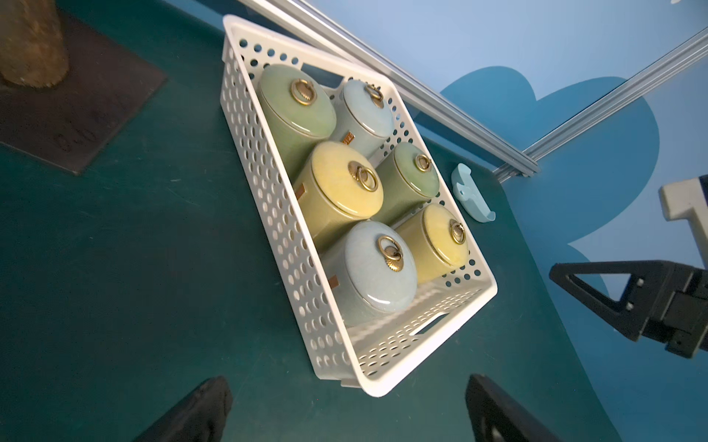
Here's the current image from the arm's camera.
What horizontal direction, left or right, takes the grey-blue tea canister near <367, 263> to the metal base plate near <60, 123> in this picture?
Left.
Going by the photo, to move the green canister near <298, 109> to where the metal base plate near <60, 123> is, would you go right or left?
Left.
